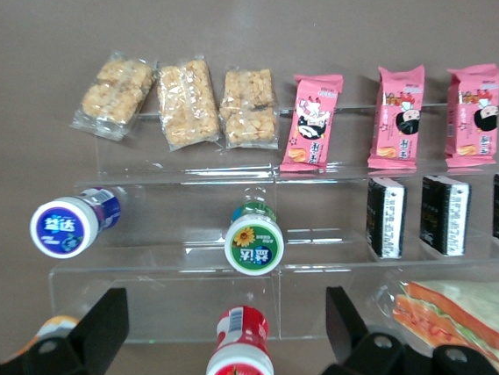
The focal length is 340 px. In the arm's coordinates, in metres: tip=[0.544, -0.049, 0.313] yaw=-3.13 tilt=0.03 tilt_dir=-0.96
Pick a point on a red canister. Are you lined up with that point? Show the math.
Red canister: at (239, 363)
Where the gripper would land: (249, 188)
Gap right in the image ~ -0.003 m
Gap up in the image ~ -0.101 m
Image right, in the arm's axes = (cos(yaw), sin(yaw)) = (cos(-3.13), sin(-3.13)) = (-1.000, -0.012)
Image up, in the arm's axes = (-sin(yaw), cos(yaw)) = (0.012, -1.000)
Move = gap right * image right + gap up * image up = -0.003 * (-1.000, -0.012) + (-0.101) * (0.012, -1.000) = (0.002, 0.101) m
Target = tip + move = (0.544, -0.049) + (0.002, 0.101) = (0.546, 0.052) m
Length of the move = sqrt(0.002**2 + 0.101**2) = 0.101 m
Lined up (within 0.02 m)? 0.101 >= 0.02, so no
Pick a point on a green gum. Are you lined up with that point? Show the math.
Green gum: at (254, 242)
Where the gripper would land: (249, 188)
Gap right in the image ~ 0.010 m
Gap up in the image ~ -0.026 m
Image right, in the arm's axes = (cos(yaw), sin(yaw)) = (cos(-3.13), sin(-3.13)) = (-1.000, -0.012)
Image up, in the arm's axes = (-sin(yaw), cos(yaw)) = (0.012, -1.000)
Move = gap right * image right + gap up * image up = 0.010 * (-1.000, -0.012) + (-0.026) * (0.012, -1.000) = (-0.010, 0.026) m
Target = tip + move = (0.544, -0.049) + (-0.010, 0.026) = (0.534, -0.023) m
Length of the move = sqrt((-0.010)**2 + 0.026**2) = 0.028 m
Lined up (within 0.02 m)? 0.028 >= 0.02, so no
